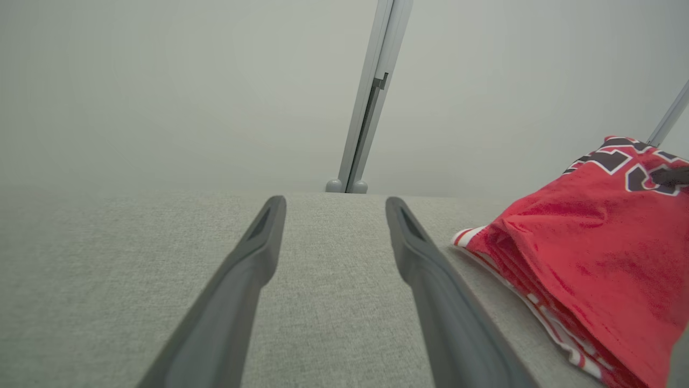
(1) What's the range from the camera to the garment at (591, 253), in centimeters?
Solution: In camera coordinates, the garment at (591, 253) has a depth of 20.8 centimetres.
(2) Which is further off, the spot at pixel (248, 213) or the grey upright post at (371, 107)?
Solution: Of the spot at pixel (248, 213) and the grey upright post at (371, 107), the camera is farther from the grey upright post at (371, 107).
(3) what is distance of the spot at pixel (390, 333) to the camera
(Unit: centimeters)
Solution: The distance from the camera to the spot at pixel (390, 333) is 17.7 centimetres.
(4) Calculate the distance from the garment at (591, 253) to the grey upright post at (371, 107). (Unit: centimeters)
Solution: Measured point to point, the garment at (591, 253) and the grey upright post at (371, 107) are 47.4 centimetres apart.
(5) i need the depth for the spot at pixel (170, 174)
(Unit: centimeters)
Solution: From the lens, the spot at pixel (170, 174) is about 54.4 centimetres away.
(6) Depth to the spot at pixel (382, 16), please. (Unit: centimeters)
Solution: Looking through the camera, the spot at pixel (382, 16) is about 50.7 centimetres away.
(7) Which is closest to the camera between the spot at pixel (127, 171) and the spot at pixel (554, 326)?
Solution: Between the spot at pixel (127, 171) and the spot at pixel (554, 326), the one more in the foreground is the spot at pixel (554, 326).
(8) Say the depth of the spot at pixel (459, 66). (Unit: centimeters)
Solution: The depth at the spot at pixel (459, 66) is 59.5 centimetres.
